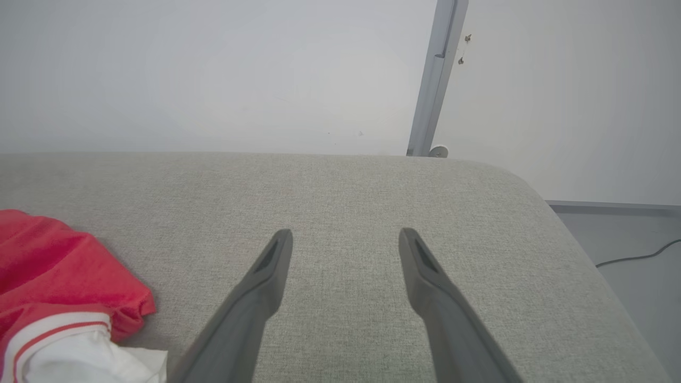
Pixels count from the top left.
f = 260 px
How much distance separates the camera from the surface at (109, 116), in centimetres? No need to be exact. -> 50
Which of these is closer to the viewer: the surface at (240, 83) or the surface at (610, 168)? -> surface at (240, 83)
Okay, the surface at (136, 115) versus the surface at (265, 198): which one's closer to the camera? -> surface at (265, 198)
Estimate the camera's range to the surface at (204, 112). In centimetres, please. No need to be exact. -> 50
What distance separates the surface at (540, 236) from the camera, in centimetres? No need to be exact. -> 28
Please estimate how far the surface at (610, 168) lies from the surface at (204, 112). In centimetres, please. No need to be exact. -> 100
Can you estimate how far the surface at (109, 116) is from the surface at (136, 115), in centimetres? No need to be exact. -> 6
